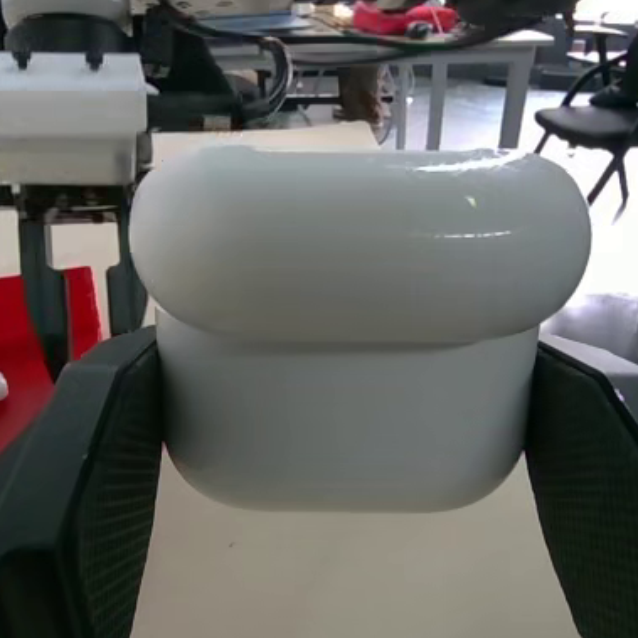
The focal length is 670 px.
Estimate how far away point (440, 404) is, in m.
0.083
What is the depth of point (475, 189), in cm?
7.3
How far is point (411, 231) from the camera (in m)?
0.072
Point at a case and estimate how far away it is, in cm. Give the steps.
Position in the image: (356, 347)
Edge pixels: (158, 325), (538, 334)
Apparent size = √((538 - 158)² + (334 - 325)²) = 380 px
True size ≈ 4.9 cm
Depth = focal length · true size / apparent size = 670 · 4.9 / 380 = 8.6 cm
